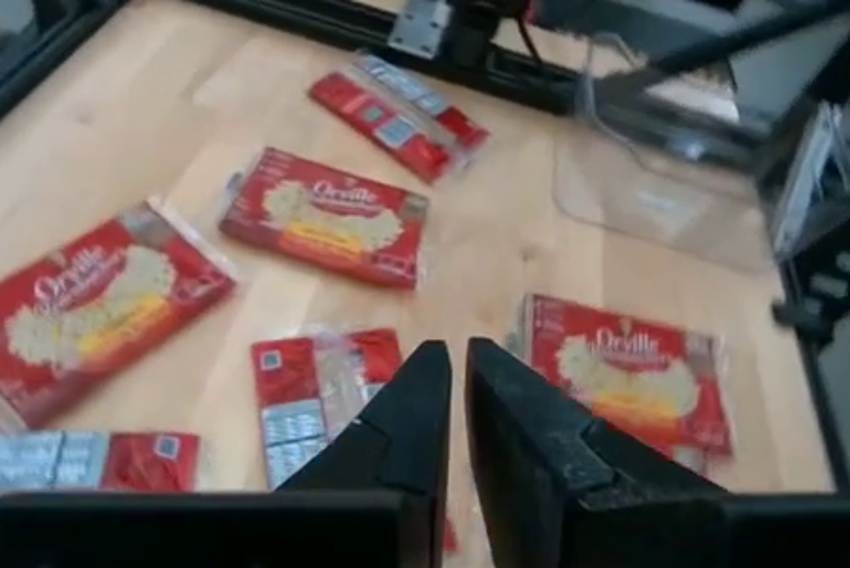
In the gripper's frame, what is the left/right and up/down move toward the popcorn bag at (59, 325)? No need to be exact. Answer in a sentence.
It's 231 millimeters left and 116 millimeters down in the gripper's frame.

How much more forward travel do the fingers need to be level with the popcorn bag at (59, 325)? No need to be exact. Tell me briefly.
Around 256 millimeters forward.

